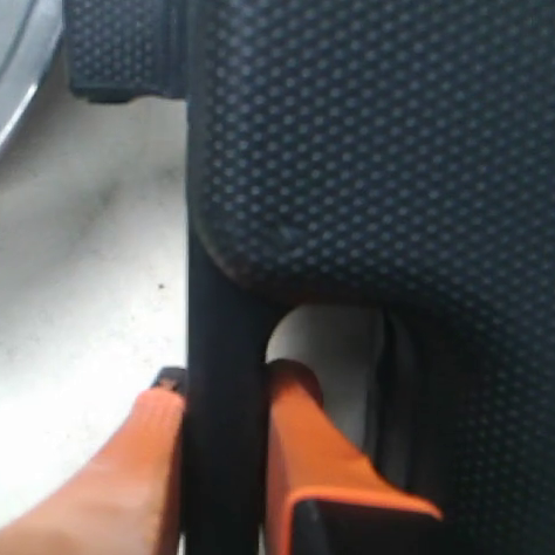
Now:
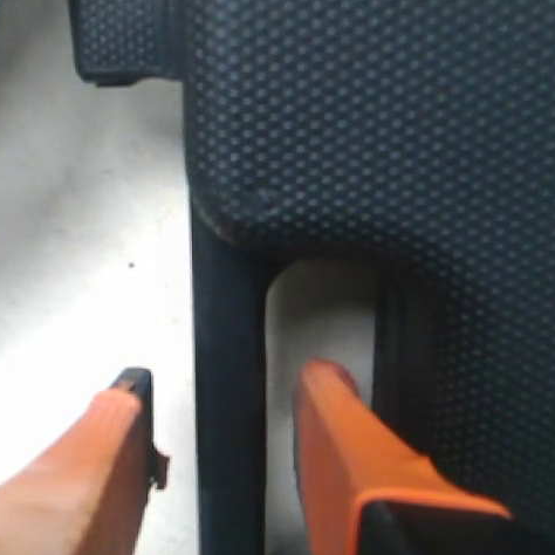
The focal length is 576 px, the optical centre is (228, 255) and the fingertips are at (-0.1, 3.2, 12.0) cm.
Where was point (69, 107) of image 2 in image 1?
[110, 135]
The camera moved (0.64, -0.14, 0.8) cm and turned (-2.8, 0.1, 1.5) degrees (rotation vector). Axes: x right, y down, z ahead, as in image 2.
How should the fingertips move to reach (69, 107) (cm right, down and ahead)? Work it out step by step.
Match in image 1: (110, 135)
Lens distortion: small
With the camera's turn undone = (110, 135) rotated by (2.8, -0.1, -1.5) degrees = (104, 108)
Shift in x = 104 - 69 = 35 px
Pixels from centre = 104 - 228 = -124 px
Depth = (focal length * move right - pixels from centre * move ahead) / shift = (576 * 0.64 - (-124) * 0.8) / 35 = (368.64 - (-99.2)) / 35 = 467.84 / 35 = 13.4 cm
Right of the camera = (x - centre x) * depth / focal length = (69 - 228) * 13.4 / 576 = -3.7 cm
Down from the camera = (y - centre y) * depth / focal length = (107 - 255) * 13.4 / 576 = -3.4 cm
Offset = (right, down, depth) - fingertips = (-3.7, -3.4, 13.4) - (-0.1, 3.2, 12.0) = (-3.6, -6.6, 1.4) cm
Between the fingers? no
